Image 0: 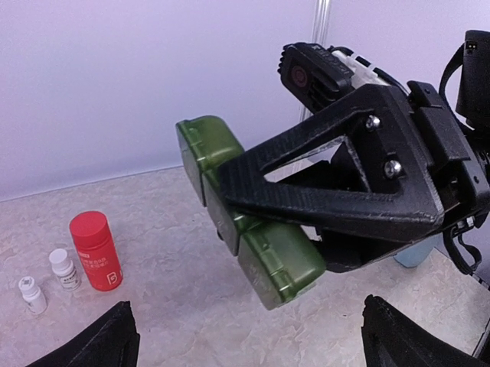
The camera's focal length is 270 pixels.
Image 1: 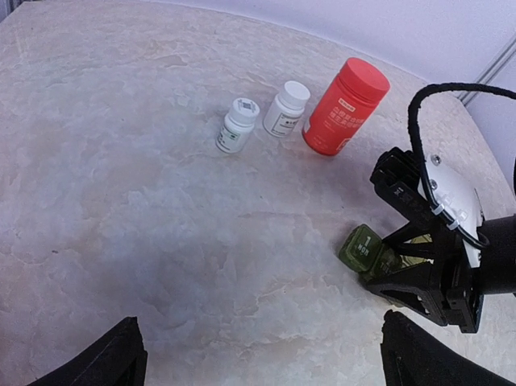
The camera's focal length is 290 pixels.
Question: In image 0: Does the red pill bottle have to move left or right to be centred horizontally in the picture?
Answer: Right.

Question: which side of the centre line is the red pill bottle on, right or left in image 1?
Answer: Right.

